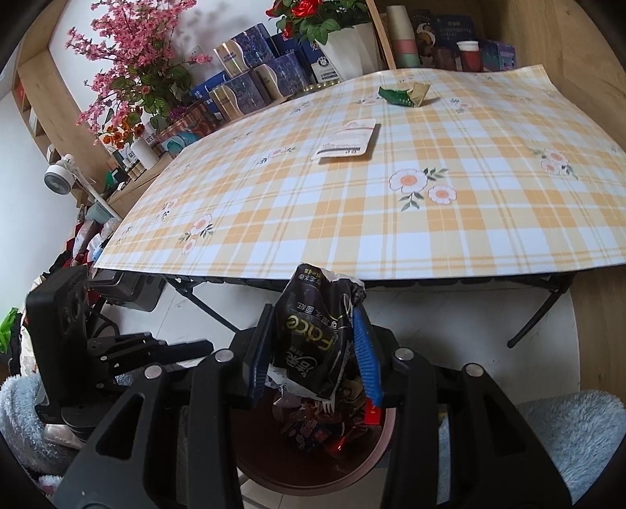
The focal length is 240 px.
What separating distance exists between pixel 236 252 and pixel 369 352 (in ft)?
0.623

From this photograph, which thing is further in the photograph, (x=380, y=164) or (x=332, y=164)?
(x=332, y=164)

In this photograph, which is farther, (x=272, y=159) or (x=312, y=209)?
(x=272, y=159)

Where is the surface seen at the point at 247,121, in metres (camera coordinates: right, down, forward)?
(-0.189, -0.368, 0.599)

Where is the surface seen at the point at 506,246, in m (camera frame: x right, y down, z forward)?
(0.144, -0.004, 0.136)

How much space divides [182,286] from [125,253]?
0.177 m

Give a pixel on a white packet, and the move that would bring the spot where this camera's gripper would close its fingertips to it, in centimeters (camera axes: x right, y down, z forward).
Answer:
(348, 141), offset (4.2, -17.1, 14.4)

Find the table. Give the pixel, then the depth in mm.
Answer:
[287, 130], 412 mm

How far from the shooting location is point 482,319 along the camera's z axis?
51.2cm

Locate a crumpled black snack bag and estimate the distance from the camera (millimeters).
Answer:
[309,333], 107 millimeters

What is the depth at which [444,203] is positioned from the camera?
0.598ft

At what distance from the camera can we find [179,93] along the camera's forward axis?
90.4cm

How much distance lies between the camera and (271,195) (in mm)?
280

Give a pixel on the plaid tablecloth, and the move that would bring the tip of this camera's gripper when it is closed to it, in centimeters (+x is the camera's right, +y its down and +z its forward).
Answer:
[430, 235], offset (8.9, -4.8, 4.0)

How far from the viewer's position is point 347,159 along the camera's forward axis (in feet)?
0.900

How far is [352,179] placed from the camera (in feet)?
0.805

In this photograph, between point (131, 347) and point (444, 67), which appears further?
point (444, 67)

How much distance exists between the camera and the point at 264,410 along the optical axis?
1.196ft

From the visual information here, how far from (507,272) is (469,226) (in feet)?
0.162

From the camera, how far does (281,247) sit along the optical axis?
219 mm

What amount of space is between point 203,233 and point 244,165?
0.152m
